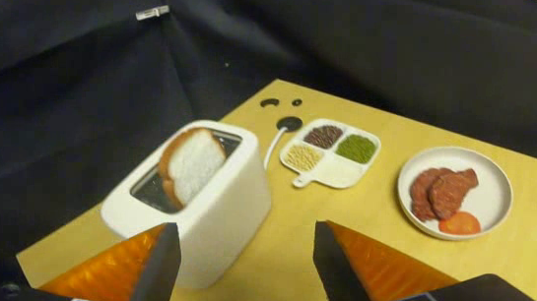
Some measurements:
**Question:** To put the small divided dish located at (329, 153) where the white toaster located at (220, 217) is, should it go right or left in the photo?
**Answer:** left

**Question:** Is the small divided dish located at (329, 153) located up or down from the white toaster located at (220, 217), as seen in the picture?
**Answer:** up

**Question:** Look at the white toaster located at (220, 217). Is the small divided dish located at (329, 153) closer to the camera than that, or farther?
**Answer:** farther

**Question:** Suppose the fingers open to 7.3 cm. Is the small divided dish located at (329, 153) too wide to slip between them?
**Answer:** yes

